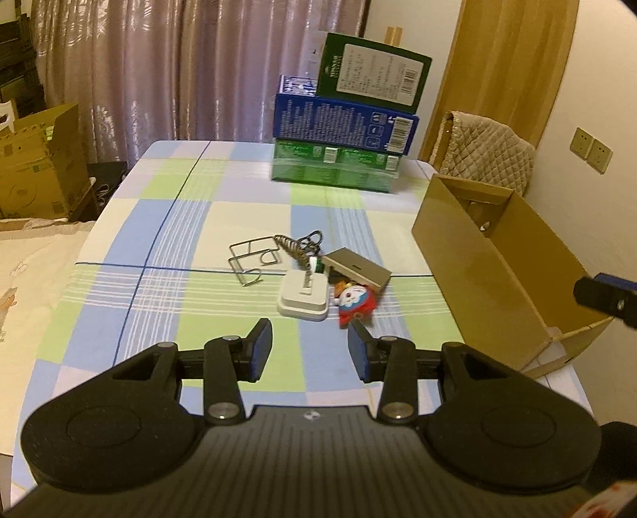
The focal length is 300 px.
In this picture, how far from the camera is the white charger at (304, 296)? In centimetres, please. Just the number. -> 36.2
Tell me the distance from the camera to the cardboard box at (493, 274). In centimetres, please. Just the number. -> 31.7
Let me check the distance from the white charger at (304, 296) to point (563, 219). In centimetres, please. Just the number. -> 96.7
Looking at this photo, what's the depth of point (366, 211)? In centimetres, please. Just the number. -> 57.2
Quick one: depth of point (563, 219)? In centimetres, please. Just the number. -> 74.4
From this vantage point, how far off is point (60, 256)? In centimetres, please. Just the number. -> 68.2
